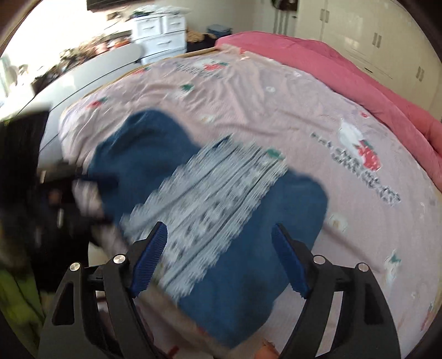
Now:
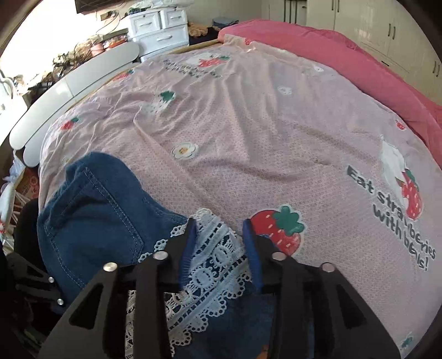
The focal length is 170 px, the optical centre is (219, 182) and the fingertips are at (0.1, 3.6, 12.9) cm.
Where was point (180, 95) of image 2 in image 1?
[196, 88]
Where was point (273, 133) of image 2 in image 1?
[261, 112]
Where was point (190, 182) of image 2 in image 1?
[212, 134]
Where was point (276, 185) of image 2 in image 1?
[265, 137]
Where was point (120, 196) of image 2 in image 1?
[172, 133]
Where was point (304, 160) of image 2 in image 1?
[281, 126]
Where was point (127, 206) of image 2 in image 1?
[177, 138]
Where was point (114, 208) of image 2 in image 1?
[167, 140]
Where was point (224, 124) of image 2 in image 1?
[230, 106]
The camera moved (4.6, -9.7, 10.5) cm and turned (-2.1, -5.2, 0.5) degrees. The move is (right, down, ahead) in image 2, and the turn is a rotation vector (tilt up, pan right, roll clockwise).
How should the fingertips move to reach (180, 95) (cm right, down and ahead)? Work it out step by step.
Same point in image 1: (196, 88)
Lens distortion: large, but it mostly cancels out here
Without the rotation = (196, 88) rotated by (2.1, 5.2, -0.5) degrees = (210, 81)
Parallax in x = 210 − 180 = 30 px
Pixels from centre = 210 − 219 = -9 px
Depth = (focal length × move right − pixels from centre × move ahead) ÷ parallax = (170 × 4.6 − (-9) × 10.5) ÷ 30 = (782 − (-94.5)) ÷ 30 = 876.5 ÷ 30 = 29.2 cm
Right of the camera ≈ -7.5 cm
Down from the camera ≈ -16.7 cm
From the fingertips = (right, down, depth) − fingertips = (-7.5, -16.7, 29.2) − (0.1, 3.6, 12.9) = (-7.6, -20.3, 16.3) cm
Would the fingertips close on that exact spot? no
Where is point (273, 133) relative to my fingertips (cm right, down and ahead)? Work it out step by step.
Same point in image 1: (261, 112)
Lens distortion: too large to triangulate
Depth by eye ≈ 22.4 cm
Right of the camera ≈ 7.6 cm
Down from the camera ≈ -6.9 cm
From the fingertips = (right, down, depth) − fingertips = (7.6, -6.9, 22.4) − (0.1, 3.6, 12.9) = (7.5, -10.5, 9.5) cm
Would the fingertips close on that exact spot? no
